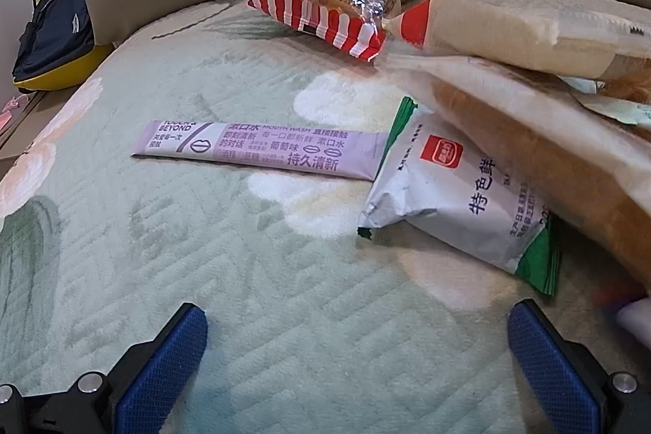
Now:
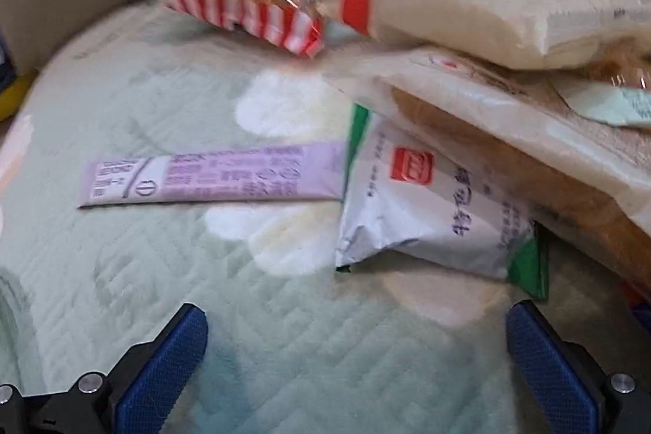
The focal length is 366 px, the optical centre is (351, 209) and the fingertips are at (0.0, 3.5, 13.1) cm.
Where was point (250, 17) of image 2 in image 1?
[321, 21]
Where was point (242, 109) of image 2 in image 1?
[301, 98]
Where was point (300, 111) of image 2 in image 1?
[353, 106]
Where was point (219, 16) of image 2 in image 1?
[293, 18]
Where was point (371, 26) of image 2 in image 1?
[425, 41]
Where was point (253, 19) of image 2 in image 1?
[322, 24]
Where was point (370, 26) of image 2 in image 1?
[424, 41]
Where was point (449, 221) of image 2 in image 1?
[467, 199]
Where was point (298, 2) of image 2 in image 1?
[366, 14]
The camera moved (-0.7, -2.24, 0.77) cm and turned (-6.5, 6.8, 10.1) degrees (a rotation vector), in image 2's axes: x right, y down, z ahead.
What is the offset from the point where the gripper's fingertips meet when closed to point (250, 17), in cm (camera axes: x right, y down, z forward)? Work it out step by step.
Match in image 1: (321, 21)
Lens distortion: too large to triangulate
Depth ~ 16.7 cm
Right of the camera ~ -5.3 cm
Down from the camera ~ -10.0 cm
Offset = (right, down, depth) - fingertips = (-5.3, -10.0, 16.7) - (0.0, 3.5, 13.1) = (-5.3, -13.5, 3.6) cm
Is that point where the fingertips would close? no
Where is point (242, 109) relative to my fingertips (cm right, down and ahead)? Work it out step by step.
Match in image 1: (301, 98)
Lens distortion: small
Corrected for the turn = (301, 98) rotated by (6.5, -6.8, -10.1) degrees = (229, 63)
Parallax in y = 63 - 109 = -46 px
Pixels from centre = 63 - 209 = -146 px
Depth = (focal length * move down - pixels from centre * move ahead) / parallax = (366 * (-2.24) - (-146) * 0.77) / (-46) = (-819.84 - (-112.42)) / (-46) = -707.42 / (-46) = 15.4 cm
Right of the camera ~ -4.9 cm
Down from the camera ~ -4.5 cm
Offset = (right, down, depth) - fingertips = (-4.9, -4.5, 15.4) - (0.0, 3.5, 13.1) = (-4.9, -8.0, 2.3) cm
Is that point where the fingertips would close? no
